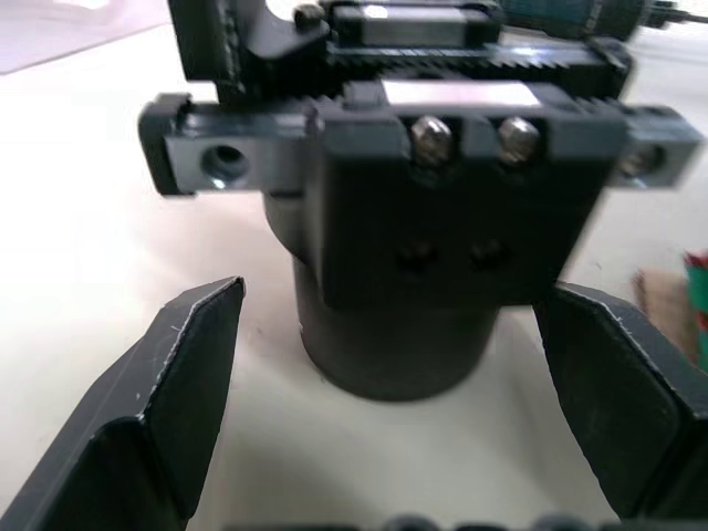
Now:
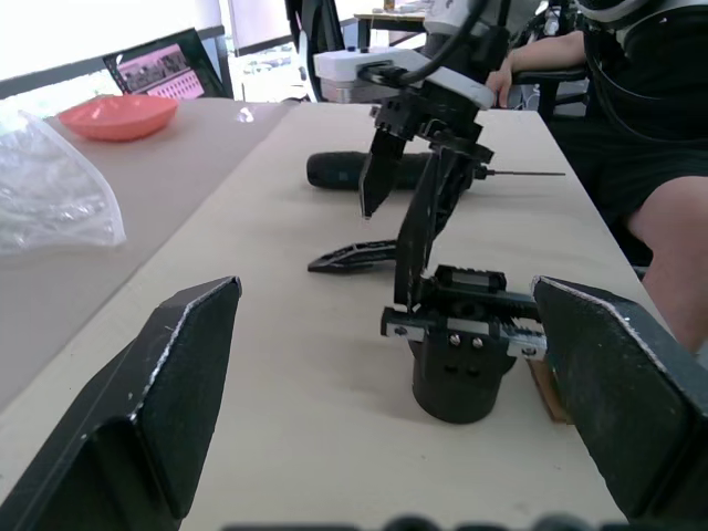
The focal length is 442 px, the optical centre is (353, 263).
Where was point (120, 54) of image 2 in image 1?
out of view
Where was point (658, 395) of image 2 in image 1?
on the gripper
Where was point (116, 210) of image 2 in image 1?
out of view
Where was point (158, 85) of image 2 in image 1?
out of view
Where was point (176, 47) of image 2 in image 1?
out of view
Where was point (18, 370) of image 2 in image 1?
out of view
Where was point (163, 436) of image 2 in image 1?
on the gripper
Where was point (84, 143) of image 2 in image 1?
out of view
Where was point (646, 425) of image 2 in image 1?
on the gripper
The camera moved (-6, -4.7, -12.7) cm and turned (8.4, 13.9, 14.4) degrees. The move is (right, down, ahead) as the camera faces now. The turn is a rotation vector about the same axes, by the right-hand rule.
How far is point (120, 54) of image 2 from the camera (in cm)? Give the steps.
Same point in image 1: out of view, so can't triangulate
Depth ≈ 85.7 cm
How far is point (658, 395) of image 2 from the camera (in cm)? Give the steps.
Same point in image 1: it moves with the camera, so can't triangulate
Depth ≈ 6.2 cm
